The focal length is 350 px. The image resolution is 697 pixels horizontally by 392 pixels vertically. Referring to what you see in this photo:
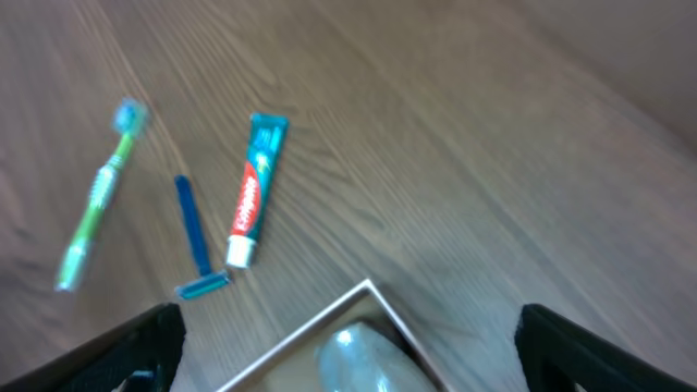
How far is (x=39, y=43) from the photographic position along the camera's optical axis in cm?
41.4

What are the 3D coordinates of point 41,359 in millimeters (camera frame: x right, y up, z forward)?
(-260, -142, 300)

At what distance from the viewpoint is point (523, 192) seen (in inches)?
12.05

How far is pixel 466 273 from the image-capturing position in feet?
0.950

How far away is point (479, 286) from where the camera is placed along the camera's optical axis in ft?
0.936

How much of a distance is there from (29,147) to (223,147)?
0.215 meters

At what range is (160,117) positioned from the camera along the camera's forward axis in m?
0.366

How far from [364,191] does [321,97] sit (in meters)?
0.108

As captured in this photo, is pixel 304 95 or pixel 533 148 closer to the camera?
pixel 533 148

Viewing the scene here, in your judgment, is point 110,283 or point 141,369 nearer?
point 141,369

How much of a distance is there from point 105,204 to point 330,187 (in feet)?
0.721

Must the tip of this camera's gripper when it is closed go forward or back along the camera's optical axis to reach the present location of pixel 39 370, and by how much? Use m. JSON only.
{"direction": "back", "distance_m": 0.033}

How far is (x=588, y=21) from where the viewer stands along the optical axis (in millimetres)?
352

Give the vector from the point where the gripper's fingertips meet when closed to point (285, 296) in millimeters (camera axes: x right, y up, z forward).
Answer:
(-50, -51, 203)

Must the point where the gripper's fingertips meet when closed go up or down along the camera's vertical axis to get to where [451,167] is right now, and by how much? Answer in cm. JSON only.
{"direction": "up", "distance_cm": 6.0}

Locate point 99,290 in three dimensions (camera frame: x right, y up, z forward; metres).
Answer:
(-0.221, -0.086, 0.314)

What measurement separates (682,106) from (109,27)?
60.0 centimetres

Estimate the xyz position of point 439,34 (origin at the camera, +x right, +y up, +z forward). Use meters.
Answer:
(0.098, 0.167, 0.366)

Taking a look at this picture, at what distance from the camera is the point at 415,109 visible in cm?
34.1

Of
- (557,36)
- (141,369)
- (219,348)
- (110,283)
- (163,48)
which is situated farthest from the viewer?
(163,48)

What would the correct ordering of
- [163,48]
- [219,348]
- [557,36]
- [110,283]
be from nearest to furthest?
[219,348] → [110,283] → [557,36] → [163,48]

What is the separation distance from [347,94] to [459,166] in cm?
12.9

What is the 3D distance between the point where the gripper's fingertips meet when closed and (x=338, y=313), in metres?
0.203

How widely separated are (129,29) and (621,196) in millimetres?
535

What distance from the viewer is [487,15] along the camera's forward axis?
36.7 cm

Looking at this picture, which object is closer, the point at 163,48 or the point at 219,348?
the point at 219,348

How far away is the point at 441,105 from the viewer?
34.0 cm
